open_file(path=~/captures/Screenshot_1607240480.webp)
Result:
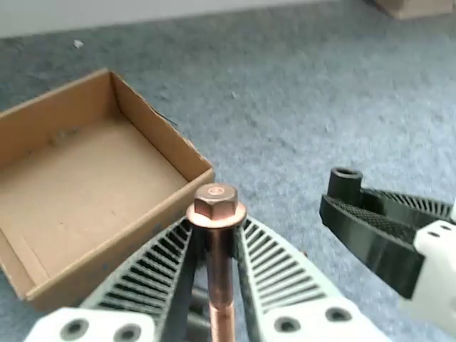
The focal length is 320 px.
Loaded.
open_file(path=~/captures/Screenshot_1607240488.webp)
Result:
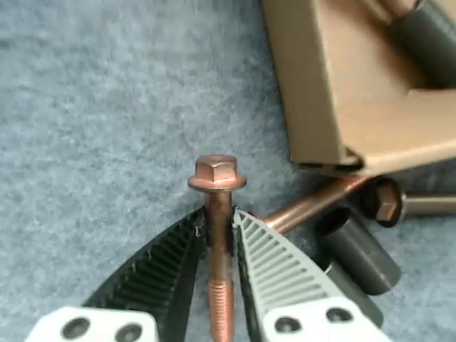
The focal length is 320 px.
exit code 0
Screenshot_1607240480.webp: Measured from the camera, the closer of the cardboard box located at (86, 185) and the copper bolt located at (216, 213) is the copper bolt.
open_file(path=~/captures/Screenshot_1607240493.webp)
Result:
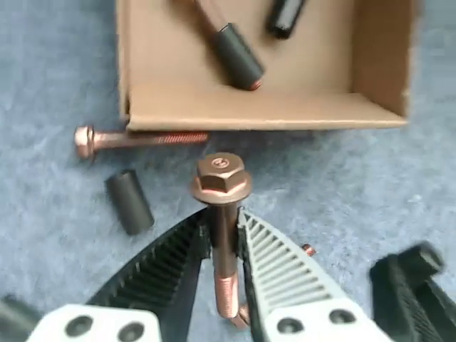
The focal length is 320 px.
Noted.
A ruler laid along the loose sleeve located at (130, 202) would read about 3.6 centimeters.
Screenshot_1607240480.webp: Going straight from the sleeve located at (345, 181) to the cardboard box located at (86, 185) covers 22.5 centimeters.
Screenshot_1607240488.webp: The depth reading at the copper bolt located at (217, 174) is 11.1 centimeters.
